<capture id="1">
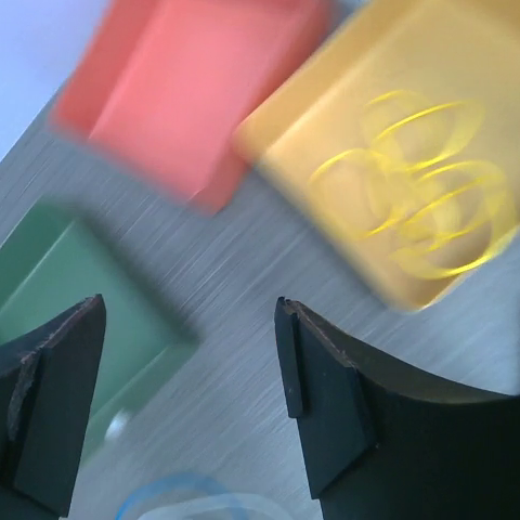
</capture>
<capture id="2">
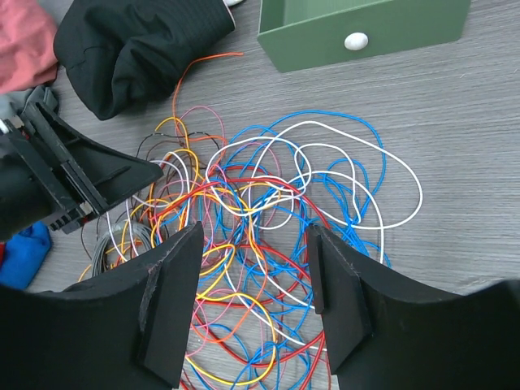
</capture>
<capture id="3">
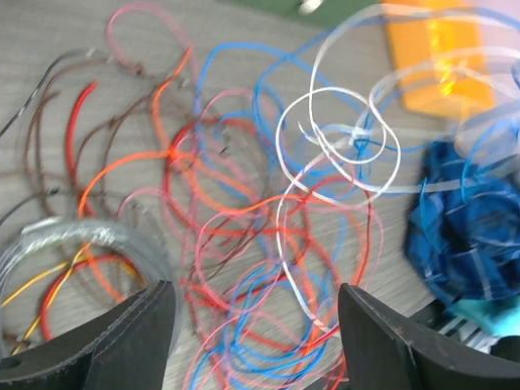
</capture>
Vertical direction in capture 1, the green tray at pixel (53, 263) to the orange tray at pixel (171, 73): up.
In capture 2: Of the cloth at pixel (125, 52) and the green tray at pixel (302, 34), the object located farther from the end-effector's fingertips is the cloth.
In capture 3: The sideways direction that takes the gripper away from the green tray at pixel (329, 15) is left.
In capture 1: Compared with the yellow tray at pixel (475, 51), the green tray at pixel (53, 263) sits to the left in the photo.
